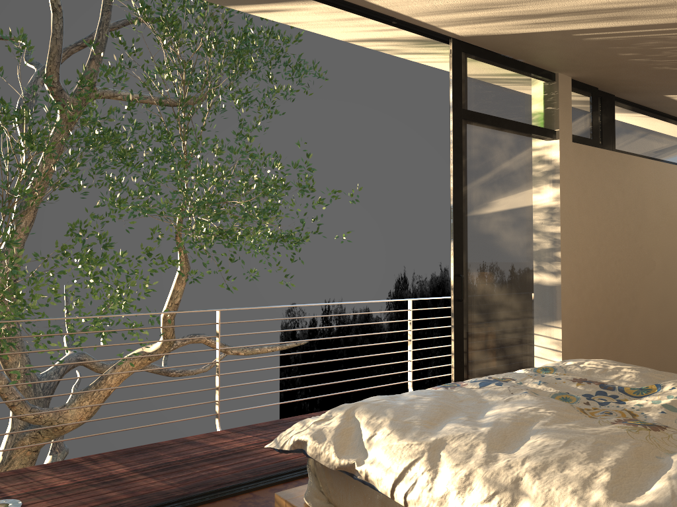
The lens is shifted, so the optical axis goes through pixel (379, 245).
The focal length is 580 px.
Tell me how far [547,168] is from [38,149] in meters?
4.78

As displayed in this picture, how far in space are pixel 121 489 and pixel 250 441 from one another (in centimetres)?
86

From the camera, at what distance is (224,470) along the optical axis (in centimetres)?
299

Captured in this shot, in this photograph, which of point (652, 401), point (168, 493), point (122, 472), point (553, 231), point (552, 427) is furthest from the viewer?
point (553, 231)

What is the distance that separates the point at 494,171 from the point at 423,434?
98.4 inches

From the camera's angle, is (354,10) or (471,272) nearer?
(354,10)

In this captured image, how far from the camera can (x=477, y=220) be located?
3770 millimetres

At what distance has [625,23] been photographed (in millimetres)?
3061

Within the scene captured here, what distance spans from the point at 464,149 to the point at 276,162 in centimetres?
383

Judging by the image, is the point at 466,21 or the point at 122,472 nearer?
the point at 122,472

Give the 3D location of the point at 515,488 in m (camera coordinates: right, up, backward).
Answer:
(0.32, -0.57, -1.38)

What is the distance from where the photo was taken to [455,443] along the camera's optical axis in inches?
63.1

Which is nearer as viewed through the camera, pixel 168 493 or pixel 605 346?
pixel 168 493

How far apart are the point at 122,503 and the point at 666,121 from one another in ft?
17.7

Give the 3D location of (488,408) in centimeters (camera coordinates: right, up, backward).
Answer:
(37, -56, -197)

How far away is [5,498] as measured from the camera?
264 cm

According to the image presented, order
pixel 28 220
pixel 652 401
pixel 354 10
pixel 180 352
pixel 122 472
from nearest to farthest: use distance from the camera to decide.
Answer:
pixel 652 401, pixel 122 472, pixel 354 10, pixel 180 352, pixel 28 220

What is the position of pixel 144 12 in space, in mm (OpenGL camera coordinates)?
(-2335, 2310, -5812)

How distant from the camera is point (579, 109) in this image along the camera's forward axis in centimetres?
453

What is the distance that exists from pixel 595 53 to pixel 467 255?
4.96 ft

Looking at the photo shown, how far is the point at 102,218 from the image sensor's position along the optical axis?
7.32m

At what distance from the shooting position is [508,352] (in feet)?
12.9

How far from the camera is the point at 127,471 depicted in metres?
2.97
